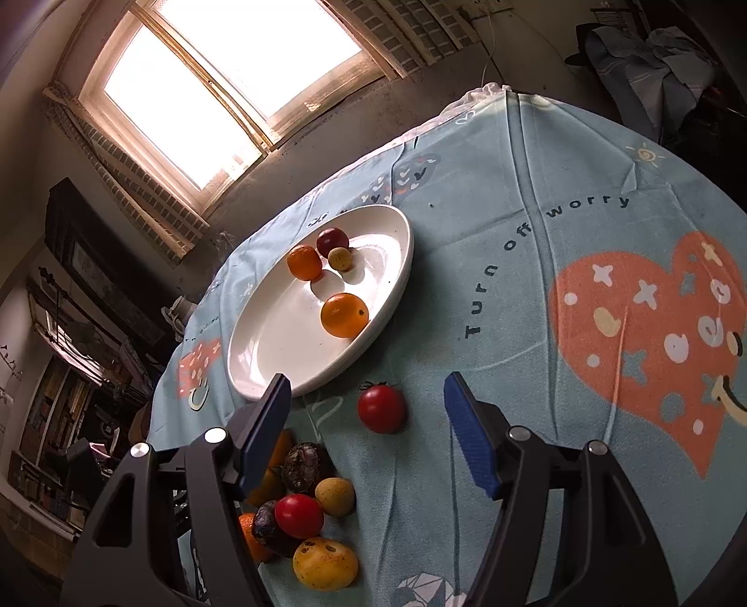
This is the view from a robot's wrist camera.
open gripper how much for the lone tomato at column 382, row 409 (cm)? No need to be exact.
Answer:
About 3 centimetres.
Quick one: depth of the lone tomato at column 382, row 409 (cm)? No need to be exact.
Answer:
About 16 centimetres.
